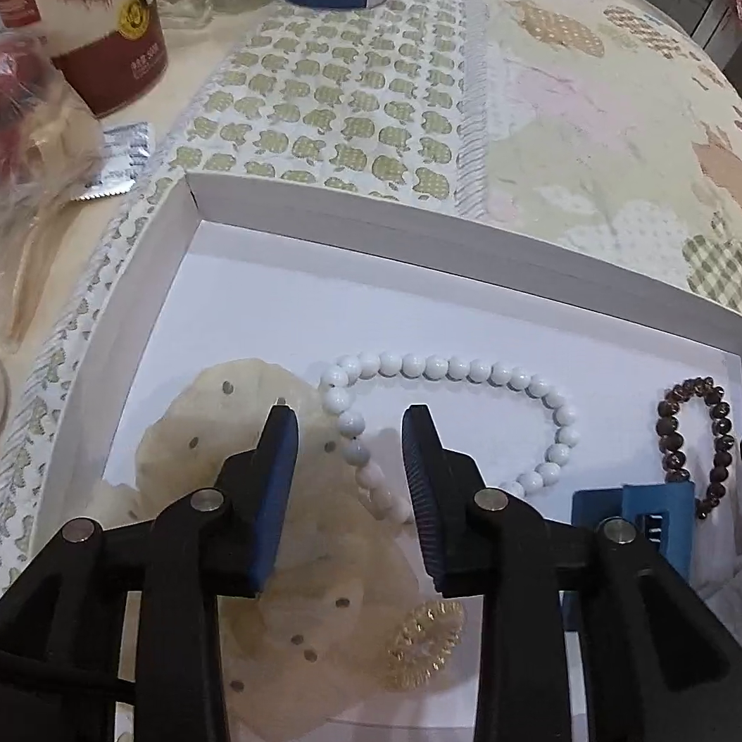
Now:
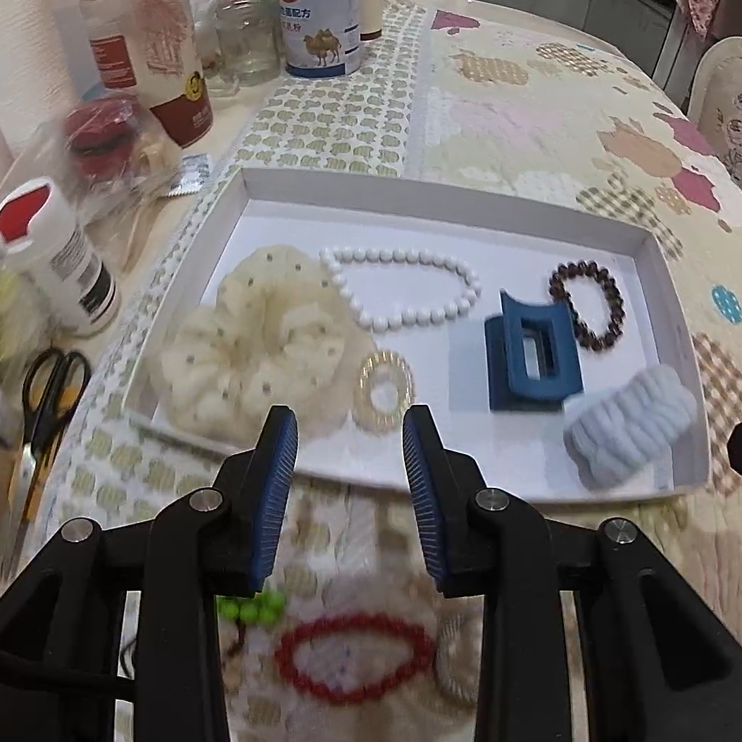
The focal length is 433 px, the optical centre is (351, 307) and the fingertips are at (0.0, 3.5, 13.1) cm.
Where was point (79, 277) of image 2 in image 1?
out of view
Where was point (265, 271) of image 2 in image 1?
[219, 422]
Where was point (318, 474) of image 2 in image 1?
out of view
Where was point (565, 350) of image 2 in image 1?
[678, 549]
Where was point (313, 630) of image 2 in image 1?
out of view
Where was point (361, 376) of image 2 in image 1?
[392, 654]
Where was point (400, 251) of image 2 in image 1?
[460, 364]
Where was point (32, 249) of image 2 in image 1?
out of view
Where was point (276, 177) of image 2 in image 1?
[245, 192]
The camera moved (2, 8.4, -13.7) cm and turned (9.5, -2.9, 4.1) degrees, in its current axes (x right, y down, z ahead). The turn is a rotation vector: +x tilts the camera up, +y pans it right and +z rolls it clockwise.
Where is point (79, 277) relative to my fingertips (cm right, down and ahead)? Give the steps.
Match in image 1: out of view, so can't triangulate
Depth ~ 23.6 cm
Right of the camera ~ -17.3 cm
Down from the camera ~ -1.9 cm
Offset = (right, down, depth) - fingertips = (-17.3, -1.9, 23.6) - (0.0, 3.5, 13.1) = (-17.3, -5.4, 10.5) cm
Would closing now pinch that exact spot? no
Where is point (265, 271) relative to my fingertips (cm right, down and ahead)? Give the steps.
Match in image 1: (219, 422)
Lens distortion: small
Without the rotation = (219, 422) rotated by (-9.5, 2.9, -4.1) degrees = (247, 510)
Parallax in y = 510 - 271 = 239 px
Pixels from centre = 510 - 307 = 203 px
Depth = (focal length * move down - pixels from centre * move ahead) / parallax = (433 * 8.4 - 203 * (-13.7)) / 239 = (3637.2 - (-2781.1)) / 239 = 6418.3 / 239 = 26.9 cm
Right of the camera = (x - centre x) * depth / focal length = (265 - 351) * 26.9 / 433 = -5.3 cm
Down from the camera = (y - centre y) * depth / focal length = (271 - 307) * 26.9 / 433 = -2.2 cm
Offset = (right, down, depth) - fingertips = (-5.3, -2.2, 26.9) - (0.0, 3.5, 13.1) = (-5.3, -5.7, 13.8) cm
Would closing now pinch that exact spot? no
